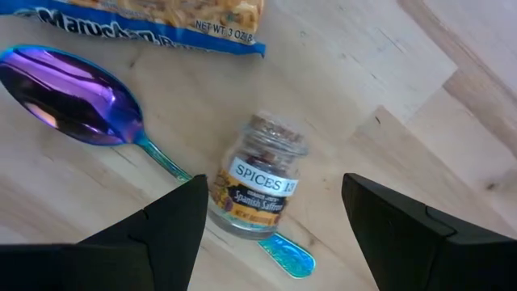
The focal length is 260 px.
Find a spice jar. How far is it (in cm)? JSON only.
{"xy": [254, 186], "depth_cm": 12.5}
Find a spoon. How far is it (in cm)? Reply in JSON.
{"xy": [63, 88], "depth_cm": 12.3}
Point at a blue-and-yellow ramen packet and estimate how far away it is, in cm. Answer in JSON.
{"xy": [205, 24], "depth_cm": 12.1}
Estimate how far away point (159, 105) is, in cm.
15.2
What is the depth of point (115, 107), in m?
0.135
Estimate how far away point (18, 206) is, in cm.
16.5
